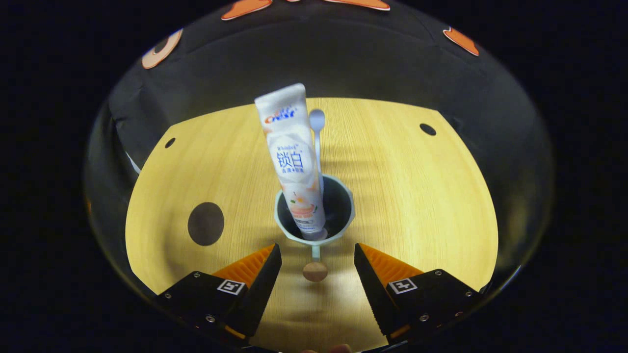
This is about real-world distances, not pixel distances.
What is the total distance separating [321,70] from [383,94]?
19.4 centimetres

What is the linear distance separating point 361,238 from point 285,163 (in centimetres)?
16.6

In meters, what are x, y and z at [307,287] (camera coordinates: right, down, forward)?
(-0.010, 0.164, 0.166)

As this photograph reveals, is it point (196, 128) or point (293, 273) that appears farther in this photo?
point (196, 128)

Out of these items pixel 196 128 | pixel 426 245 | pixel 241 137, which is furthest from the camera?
pixel 196 128

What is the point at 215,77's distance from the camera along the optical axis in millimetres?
279

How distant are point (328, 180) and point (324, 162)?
12.8 cm

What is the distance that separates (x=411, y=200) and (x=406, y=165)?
81 millimetres

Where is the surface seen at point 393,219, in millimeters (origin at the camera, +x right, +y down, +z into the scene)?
(120, 67, 213)

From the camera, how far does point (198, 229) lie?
0.688 ft

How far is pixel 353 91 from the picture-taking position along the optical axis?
36.5 centimetres

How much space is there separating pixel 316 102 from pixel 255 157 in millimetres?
249

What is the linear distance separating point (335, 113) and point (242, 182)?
28.2 centimetres

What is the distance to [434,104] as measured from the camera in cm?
34.0

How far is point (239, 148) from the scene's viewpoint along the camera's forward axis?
0.305m

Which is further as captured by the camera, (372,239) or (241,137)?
(241,137)

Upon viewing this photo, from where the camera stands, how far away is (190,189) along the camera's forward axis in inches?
10.01

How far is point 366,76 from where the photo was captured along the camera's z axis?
1.005ft

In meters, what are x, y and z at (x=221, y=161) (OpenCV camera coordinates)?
(-0.199, -0.047, 0.289)

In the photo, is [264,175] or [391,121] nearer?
[264,175]

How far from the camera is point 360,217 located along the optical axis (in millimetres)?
219

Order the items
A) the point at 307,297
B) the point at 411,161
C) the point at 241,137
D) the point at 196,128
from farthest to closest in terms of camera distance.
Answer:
the point at 196,128 > the point at 241,137 > the point at 411,161 > the point at 307,297

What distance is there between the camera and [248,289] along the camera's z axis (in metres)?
0.068
